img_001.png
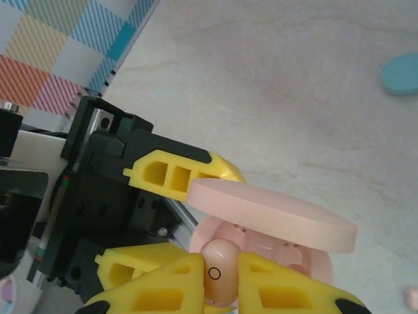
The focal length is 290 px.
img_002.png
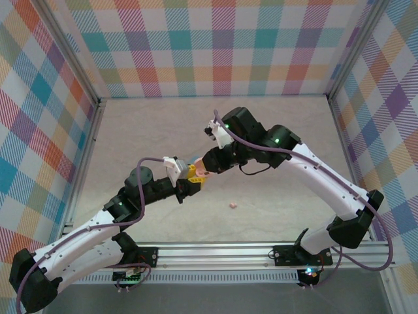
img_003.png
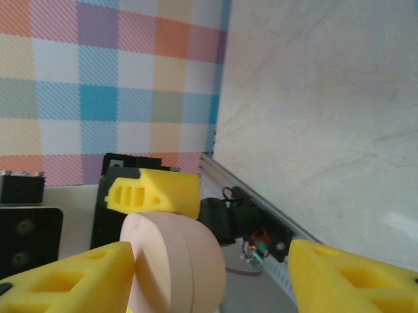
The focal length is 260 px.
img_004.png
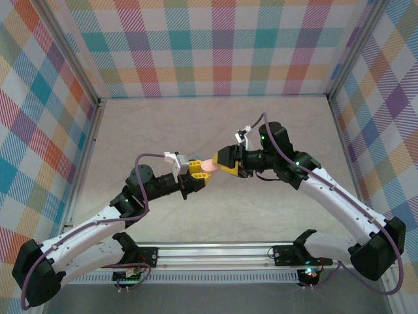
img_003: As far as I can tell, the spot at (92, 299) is 63 mm from the camera.
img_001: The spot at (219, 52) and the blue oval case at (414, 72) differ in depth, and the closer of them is the blue oval case at (414, 72).
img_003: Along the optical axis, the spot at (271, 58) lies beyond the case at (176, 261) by 402 mm.
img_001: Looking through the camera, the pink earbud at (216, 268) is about 88 mm away.
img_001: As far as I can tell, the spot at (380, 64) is 345 mm from the camera.
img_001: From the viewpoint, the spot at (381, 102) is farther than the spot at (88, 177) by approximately 198 mm.
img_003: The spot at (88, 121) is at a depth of 630 mm.
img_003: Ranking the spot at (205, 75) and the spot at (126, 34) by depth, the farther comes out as the spot at (205, 75).
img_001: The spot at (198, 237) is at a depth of 126 mm.
